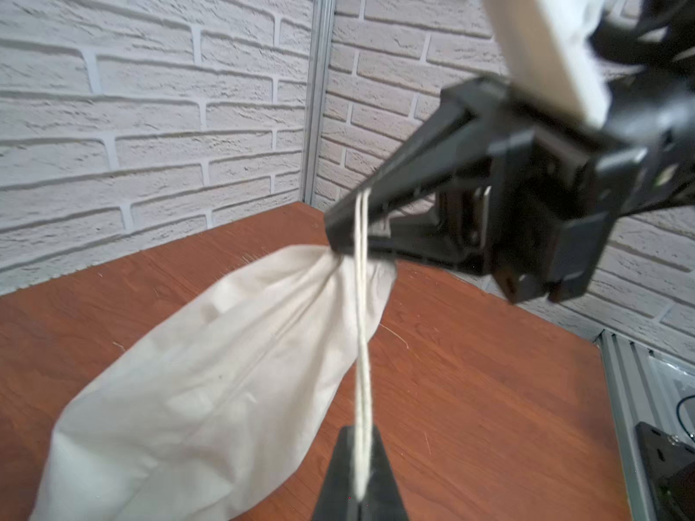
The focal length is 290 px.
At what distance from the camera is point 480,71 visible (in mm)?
528

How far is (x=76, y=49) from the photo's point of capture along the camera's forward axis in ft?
1.19

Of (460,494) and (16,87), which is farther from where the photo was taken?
(16,87)

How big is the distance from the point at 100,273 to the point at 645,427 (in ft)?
2.50

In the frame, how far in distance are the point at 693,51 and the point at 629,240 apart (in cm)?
48.3

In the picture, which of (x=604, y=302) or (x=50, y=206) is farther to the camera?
(x=604, y=302)

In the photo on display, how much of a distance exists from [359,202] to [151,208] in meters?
0.50

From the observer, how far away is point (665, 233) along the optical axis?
1.446ft

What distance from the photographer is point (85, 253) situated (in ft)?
1.46

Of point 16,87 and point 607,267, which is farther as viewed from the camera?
point 607,267

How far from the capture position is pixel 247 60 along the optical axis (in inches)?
21.37

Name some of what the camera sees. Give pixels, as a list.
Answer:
- doubled white drawstring (362, 338)

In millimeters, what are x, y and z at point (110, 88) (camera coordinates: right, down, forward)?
(-308, -210, 402)

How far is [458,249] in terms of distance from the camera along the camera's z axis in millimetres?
143

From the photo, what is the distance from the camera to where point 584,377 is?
1.401ft

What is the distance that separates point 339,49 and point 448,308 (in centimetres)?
56.7

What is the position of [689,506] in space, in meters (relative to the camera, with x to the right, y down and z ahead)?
(0.346, 0.232, 0.272)

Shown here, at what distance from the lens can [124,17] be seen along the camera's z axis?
1.272 feet
